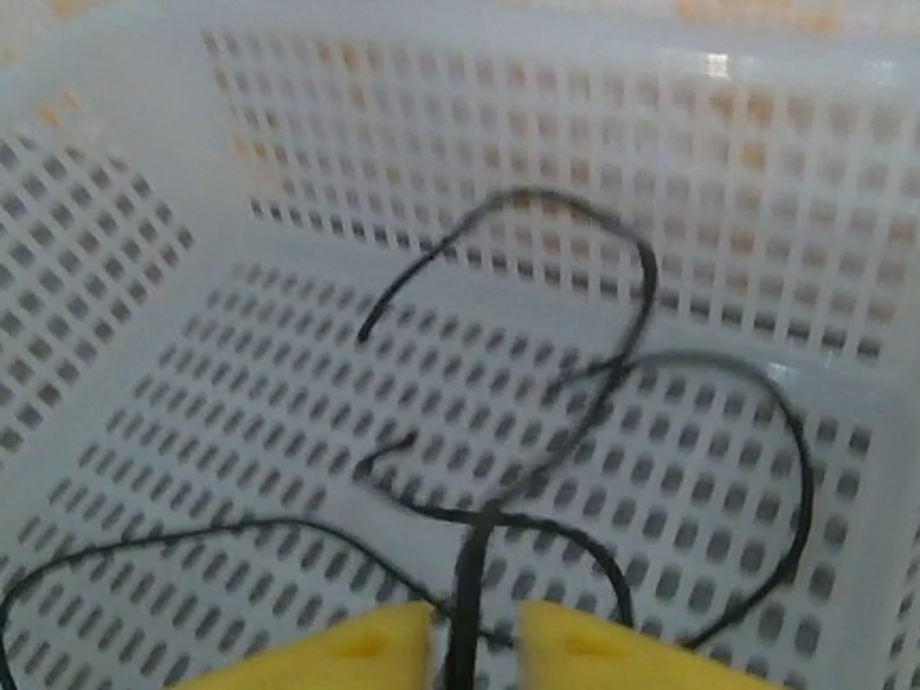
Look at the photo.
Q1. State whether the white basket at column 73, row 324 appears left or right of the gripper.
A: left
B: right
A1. A

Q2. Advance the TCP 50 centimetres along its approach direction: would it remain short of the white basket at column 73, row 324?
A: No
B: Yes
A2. A

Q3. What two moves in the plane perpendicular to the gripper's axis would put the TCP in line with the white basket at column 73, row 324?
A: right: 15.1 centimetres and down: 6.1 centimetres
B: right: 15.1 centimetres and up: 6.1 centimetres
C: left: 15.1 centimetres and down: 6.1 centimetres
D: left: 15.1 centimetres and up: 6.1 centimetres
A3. C

